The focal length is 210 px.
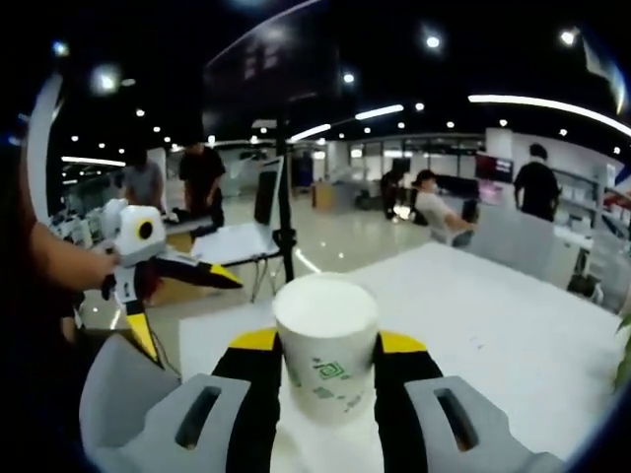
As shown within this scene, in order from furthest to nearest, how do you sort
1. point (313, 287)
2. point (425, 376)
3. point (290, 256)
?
point (290, 256) → point (313, 287) → point (425, 376)

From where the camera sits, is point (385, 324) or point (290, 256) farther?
point (290, 256)

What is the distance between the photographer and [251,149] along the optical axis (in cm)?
554.8

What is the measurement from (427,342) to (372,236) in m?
3.439

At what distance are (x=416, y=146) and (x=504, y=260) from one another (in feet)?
17.055

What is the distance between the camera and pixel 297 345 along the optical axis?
84 millimetres

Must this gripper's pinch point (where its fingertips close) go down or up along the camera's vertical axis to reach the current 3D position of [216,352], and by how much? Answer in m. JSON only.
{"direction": "down", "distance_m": 0.193}

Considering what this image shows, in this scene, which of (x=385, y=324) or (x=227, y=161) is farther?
(x=227, y=161)

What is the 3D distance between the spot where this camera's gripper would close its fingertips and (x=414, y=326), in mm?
417

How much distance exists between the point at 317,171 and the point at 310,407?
5733 millimetres

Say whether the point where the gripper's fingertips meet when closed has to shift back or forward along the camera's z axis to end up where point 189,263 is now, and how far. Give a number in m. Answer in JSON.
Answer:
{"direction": "forward", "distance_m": 0.109}

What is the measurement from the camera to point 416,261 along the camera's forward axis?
81.6cm

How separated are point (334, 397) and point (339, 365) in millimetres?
29

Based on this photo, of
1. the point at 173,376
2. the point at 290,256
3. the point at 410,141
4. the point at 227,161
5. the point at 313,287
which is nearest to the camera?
the point at 313,287

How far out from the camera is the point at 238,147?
5.384 m

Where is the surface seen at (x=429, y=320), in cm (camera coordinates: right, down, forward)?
(27.1, 21.1, 46.5)

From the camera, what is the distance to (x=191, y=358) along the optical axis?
0.335 meters

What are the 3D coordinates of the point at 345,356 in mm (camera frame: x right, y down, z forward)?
(9, 52, 82)

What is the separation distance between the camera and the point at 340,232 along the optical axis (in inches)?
158.45

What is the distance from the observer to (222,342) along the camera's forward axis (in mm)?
398

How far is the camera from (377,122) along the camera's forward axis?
499.2 centimetres

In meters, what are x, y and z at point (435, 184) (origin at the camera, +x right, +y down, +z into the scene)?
(1.207, -0.601, 2.006)

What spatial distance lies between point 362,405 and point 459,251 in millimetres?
1039

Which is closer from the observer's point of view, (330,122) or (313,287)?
(313,287)

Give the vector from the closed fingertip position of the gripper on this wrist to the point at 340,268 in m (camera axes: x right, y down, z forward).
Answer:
(0.191, 0.315, 2.533)

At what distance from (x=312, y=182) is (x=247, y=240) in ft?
17.086

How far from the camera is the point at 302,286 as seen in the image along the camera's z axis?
10.8cm
